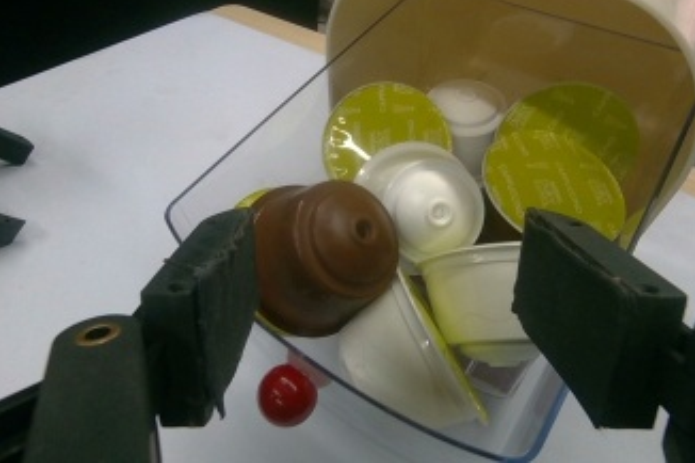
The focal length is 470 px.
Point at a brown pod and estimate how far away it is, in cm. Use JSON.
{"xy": [327, 257], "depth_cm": 12.8}
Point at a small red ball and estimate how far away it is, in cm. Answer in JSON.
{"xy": [286, 395], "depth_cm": 12.8}
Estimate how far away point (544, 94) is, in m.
0.179
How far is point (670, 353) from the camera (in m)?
0.067
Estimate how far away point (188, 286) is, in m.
0.068
